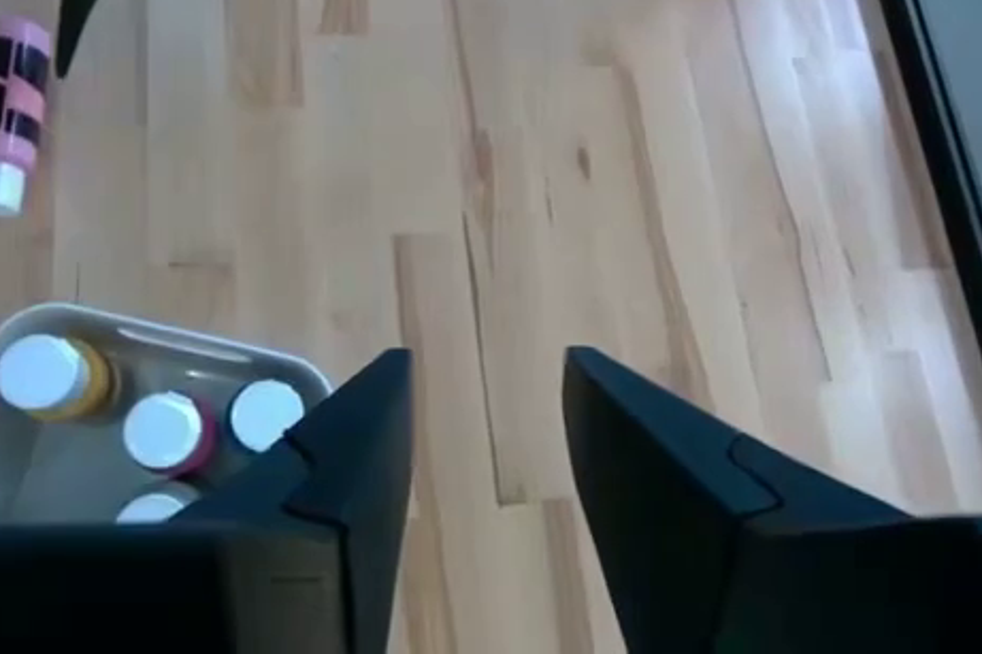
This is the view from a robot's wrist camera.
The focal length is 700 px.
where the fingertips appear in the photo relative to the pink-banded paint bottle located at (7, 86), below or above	Below
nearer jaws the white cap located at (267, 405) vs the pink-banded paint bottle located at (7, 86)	The white cap
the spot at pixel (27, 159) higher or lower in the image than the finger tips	Higher
